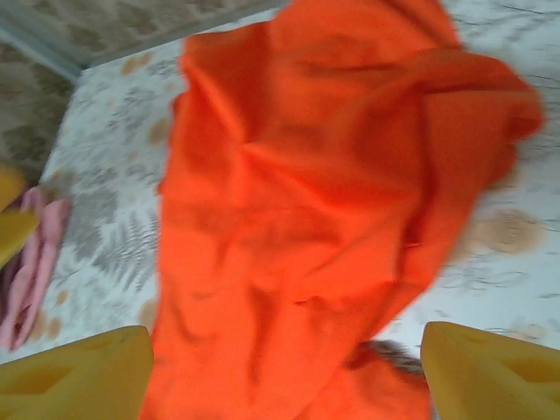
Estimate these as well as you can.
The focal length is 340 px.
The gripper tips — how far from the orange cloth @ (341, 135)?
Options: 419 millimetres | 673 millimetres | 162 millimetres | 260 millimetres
162 millimetres

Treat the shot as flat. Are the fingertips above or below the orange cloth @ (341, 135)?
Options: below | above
below

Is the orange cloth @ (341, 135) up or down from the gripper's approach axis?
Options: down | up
up

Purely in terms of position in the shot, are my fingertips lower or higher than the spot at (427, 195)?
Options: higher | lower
lower

